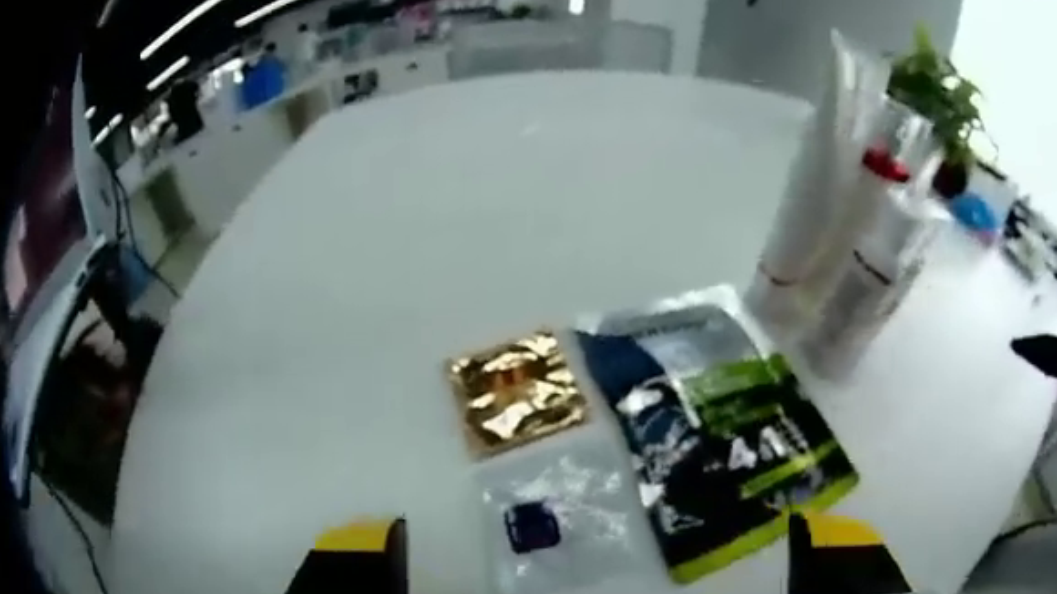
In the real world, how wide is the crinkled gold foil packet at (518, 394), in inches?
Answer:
Probably around 2.5 in.
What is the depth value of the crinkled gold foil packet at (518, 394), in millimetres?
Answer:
It's roughly 199 mm from the lens.
